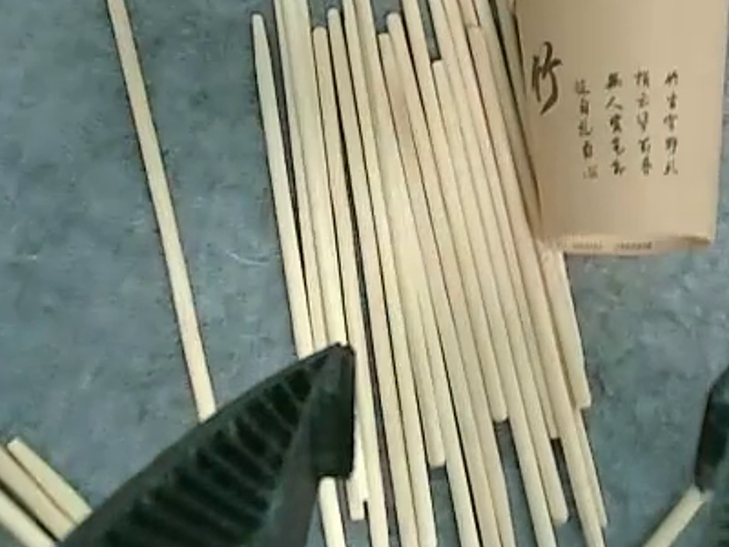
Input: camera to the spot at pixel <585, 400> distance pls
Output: 10.7 inches
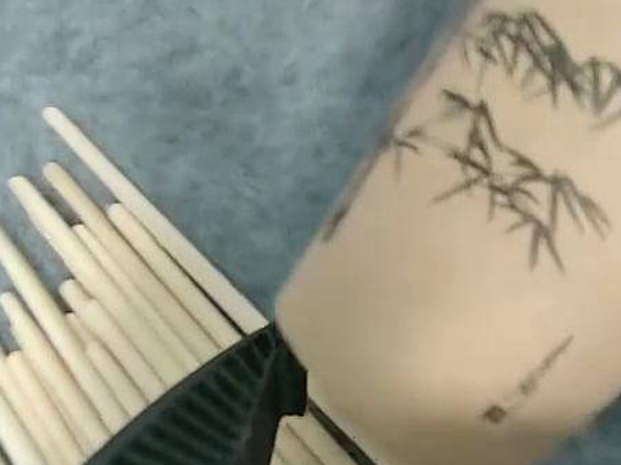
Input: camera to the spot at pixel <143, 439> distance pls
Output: 3.5 inches
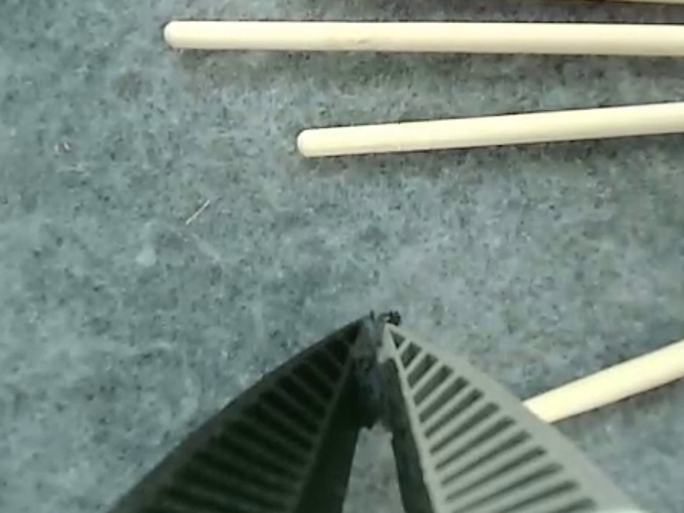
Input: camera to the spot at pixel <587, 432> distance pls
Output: 5.1 inches
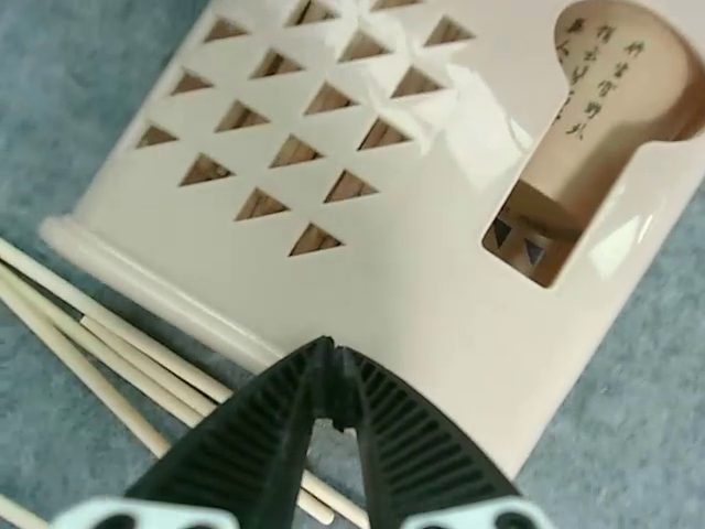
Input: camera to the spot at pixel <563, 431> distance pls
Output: 6.8 inches
